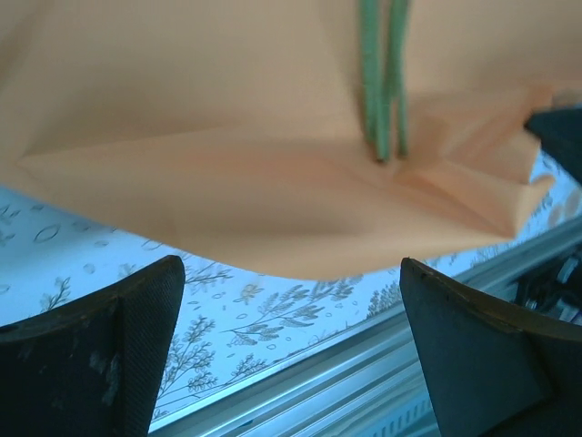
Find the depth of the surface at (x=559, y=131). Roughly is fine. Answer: 0.20 m.
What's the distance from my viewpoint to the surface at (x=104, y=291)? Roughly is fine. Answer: 0.10 m.
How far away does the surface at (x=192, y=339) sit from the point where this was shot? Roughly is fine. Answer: 0.21 m.
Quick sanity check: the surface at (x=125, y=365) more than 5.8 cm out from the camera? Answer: Yes.
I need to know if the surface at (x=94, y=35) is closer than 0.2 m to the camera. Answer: Yes.
